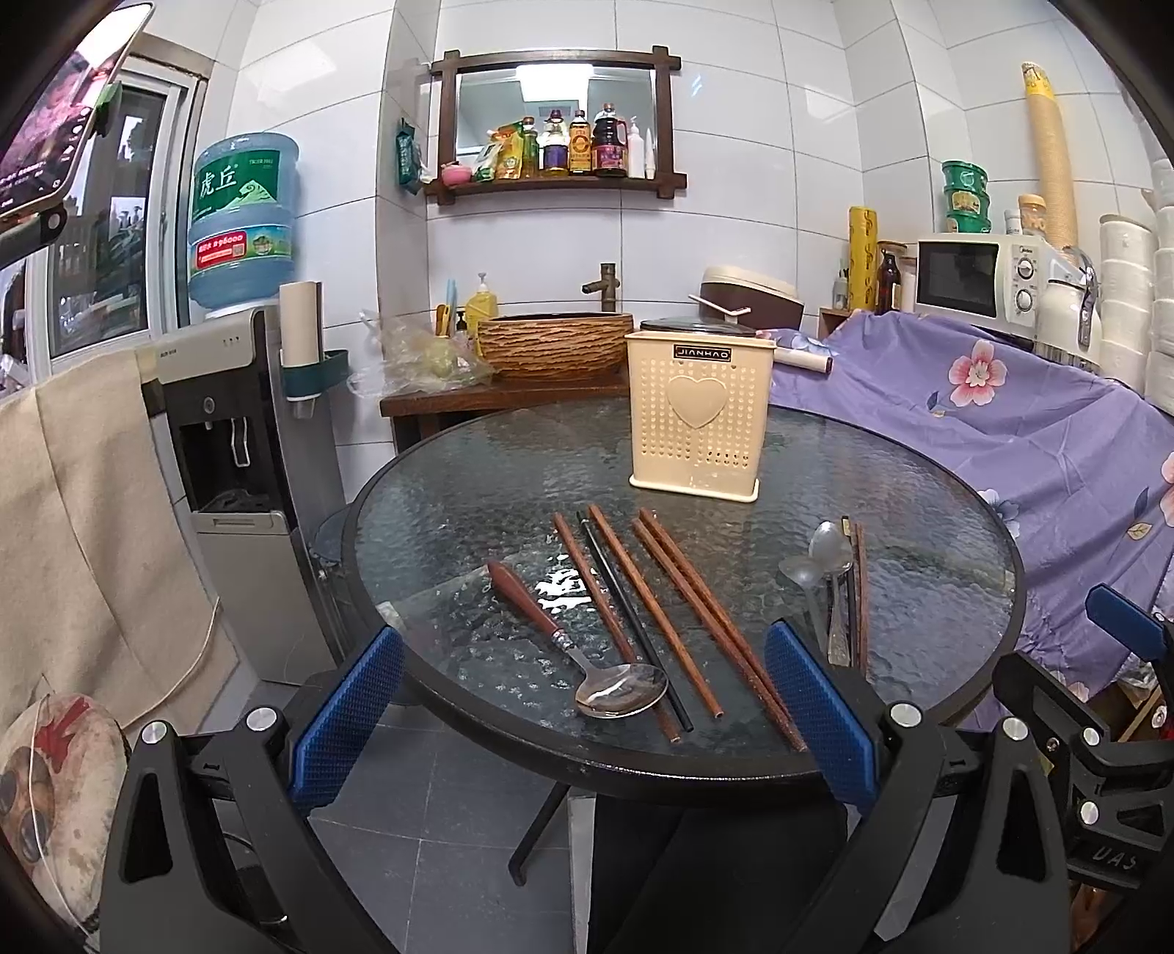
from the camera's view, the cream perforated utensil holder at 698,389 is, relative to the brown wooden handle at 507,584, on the right.
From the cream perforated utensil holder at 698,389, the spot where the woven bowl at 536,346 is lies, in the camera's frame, 0.214 meters to the left, 0.222 meters up and 0.531 meters forward.
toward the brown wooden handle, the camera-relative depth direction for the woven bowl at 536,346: closer
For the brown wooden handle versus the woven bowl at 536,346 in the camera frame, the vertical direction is down.
